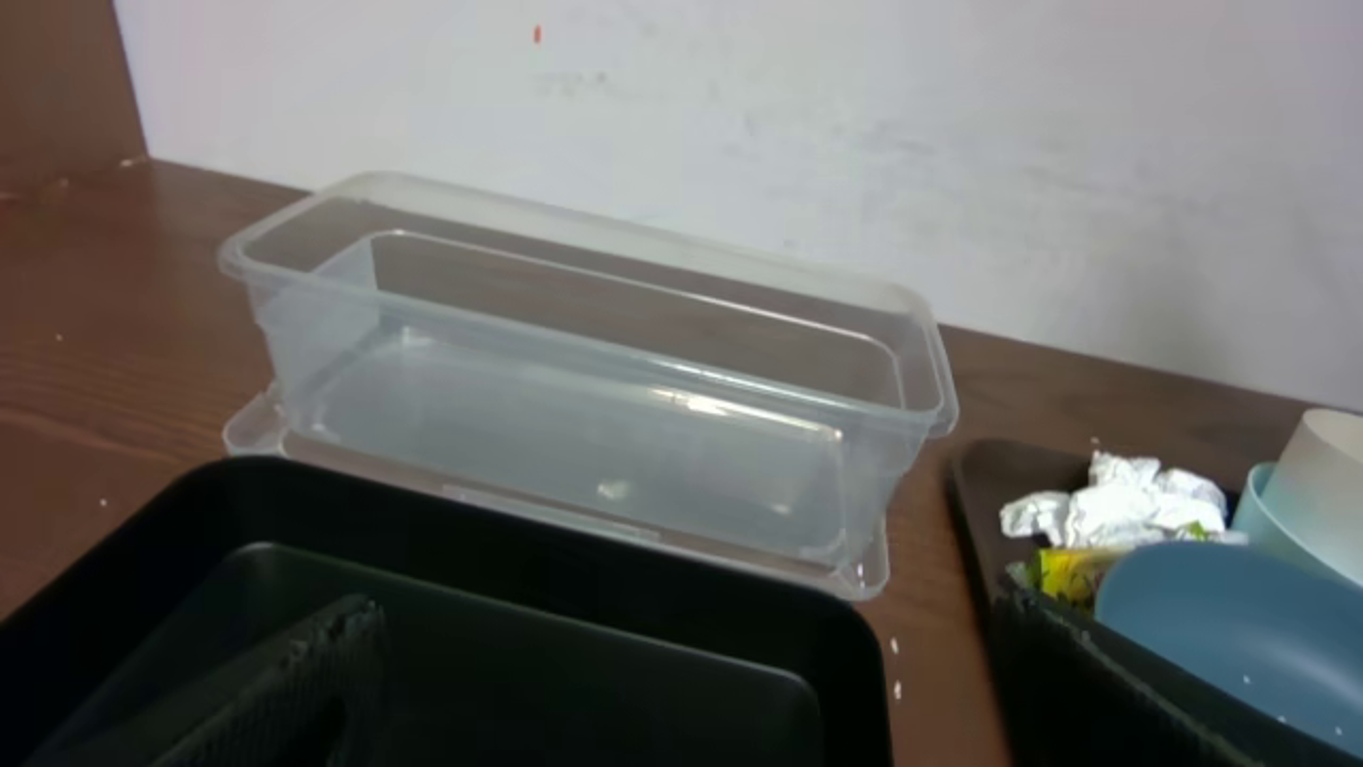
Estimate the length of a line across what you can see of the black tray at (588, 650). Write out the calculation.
Actual size ≈ 26.8 cm
Edges: (20, 611), (852, 611)
Size in the image = 852 - 20 = 832 px
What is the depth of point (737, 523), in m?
0.329
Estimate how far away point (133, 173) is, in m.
0.593
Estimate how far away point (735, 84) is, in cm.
53.5
